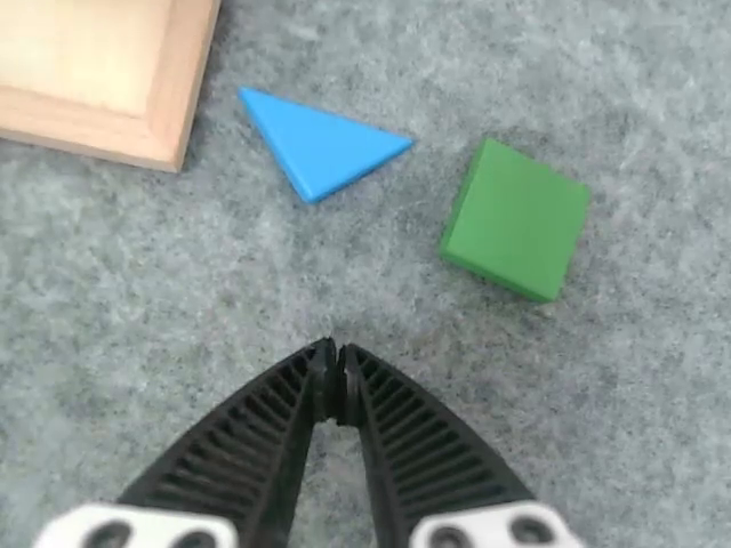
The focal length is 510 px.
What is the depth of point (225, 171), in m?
0.138
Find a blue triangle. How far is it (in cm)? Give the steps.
Pixel: (321, 148)
Edge pixels: (301, 197), (327, 111)
Size in pixels = √((327 - 301)² + (197 - 111)²) = 90 px
Actual size ≈ 2.4 cm
Depth = focal length × actual size / size in pixels = 510 × 2.4 / 90 = 13.6 cm
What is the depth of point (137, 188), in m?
0.133
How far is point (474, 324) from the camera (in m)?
0.147
